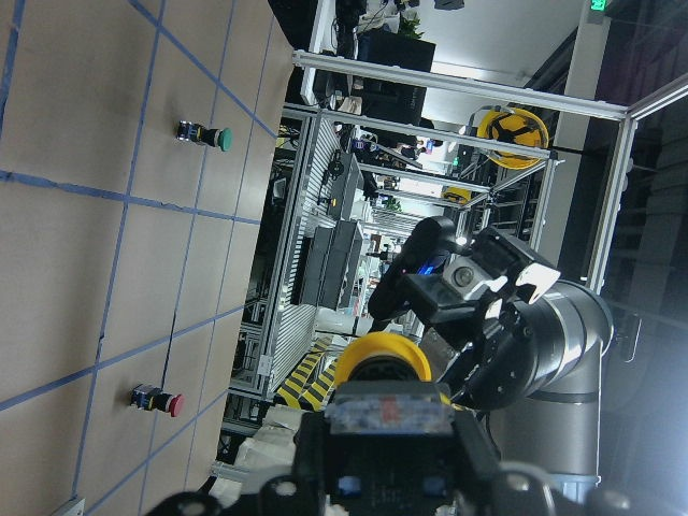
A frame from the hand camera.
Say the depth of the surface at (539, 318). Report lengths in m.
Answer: 0.286m.
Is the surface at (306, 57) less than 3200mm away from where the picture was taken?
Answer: Yep.
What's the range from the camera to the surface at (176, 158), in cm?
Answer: 80.7cm.
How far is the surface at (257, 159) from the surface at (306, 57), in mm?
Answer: 342mm.
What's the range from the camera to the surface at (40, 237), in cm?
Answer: 53.2cm.
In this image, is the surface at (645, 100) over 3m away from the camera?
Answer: Nope.
